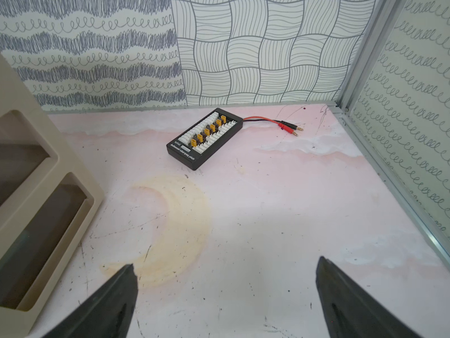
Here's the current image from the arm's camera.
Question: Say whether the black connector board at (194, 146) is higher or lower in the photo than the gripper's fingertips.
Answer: The black connector board at (194, 146) is higher in the photo.

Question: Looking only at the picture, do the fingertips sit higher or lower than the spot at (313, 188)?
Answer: In the picture, the fingertips appear lower than the spot at (313, 188).

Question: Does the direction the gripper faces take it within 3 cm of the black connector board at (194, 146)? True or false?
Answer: false

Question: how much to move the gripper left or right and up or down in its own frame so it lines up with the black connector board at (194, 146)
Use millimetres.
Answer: Go 55 mm to the left and 32 mm down.

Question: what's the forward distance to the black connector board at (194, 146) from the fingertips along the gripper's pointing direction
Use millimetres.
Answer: Something like 248 mm.

